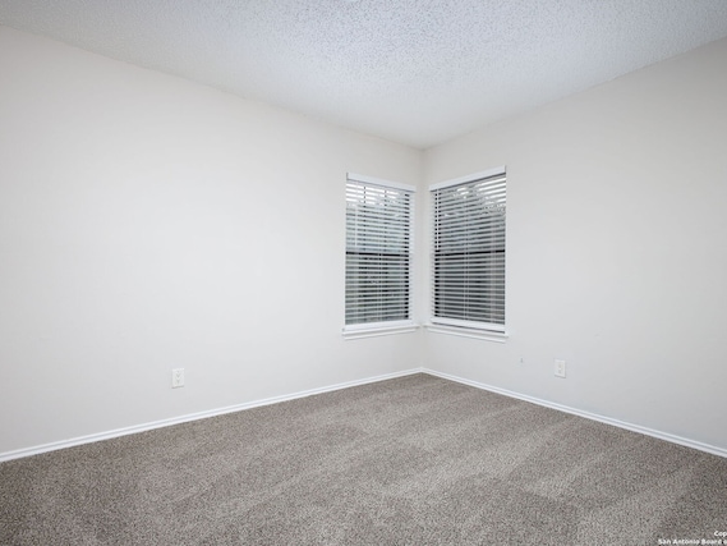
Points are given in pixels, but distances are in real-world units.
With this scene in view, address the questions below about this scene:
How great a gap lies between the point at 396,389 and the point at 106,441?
7.51ft

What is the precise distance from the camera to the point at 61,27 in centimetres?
225

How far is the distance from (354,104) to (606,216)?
212 cm

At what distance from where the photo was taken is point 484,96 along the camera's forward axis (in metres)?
3.11

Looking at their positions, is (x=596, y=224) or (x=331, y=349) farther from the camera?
(x=331, y=349)

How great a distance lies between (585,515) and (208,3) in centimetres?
309

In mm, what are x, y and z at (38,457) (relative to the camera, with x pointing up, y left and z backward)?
(-1078, 1902, -2264)

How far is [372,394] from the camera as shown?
351 centimetres

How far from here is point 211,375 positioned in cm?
297

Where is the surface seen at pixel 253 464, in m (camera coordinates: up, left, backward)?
(-1.07, 0.62, -2.18)

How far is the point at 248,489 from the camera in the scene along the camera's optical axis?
1925mm

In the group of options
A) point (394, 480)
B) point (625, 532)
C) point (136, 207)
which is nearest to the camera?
point (625, 532)

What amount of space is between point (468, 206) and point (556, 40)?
1742 mm

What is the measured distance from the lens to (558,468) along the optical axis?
2.15 metres

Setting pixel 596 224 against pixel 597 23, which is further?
pixel 596 224

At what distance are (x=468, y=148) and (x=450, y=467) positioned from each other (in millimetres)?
2917

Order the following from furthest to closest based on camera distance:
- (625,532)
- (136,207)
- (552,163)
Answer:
(552,163), (136,207), (625,532)

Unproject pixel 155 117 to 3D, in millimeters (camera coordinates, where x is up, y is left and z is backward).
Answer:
(1096, 1467, -2730)

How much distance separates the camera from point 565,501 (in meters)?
1.84

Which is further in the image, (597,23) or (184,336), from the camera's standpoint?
(184,336)

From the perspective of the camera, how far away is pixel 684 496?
1.89 metres

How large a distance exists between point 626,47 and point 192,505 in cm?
352

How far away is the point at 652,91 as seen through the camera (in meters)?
2.65
